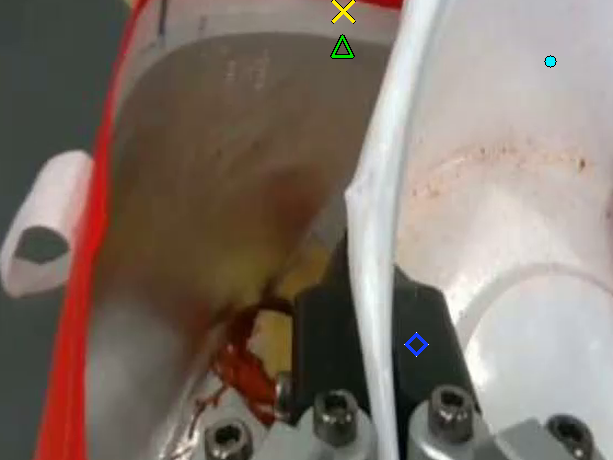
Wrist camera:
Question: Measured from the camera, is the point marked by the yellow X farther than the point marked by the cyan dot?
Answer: yes

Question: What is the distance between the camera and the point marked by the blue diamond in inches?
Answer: around 4.4 inches

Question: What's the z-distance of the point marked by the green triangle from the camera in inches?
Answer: around 9.4 inches

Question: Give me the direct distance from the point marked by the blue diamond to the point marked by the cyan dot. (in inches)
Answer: around 4.5 inches

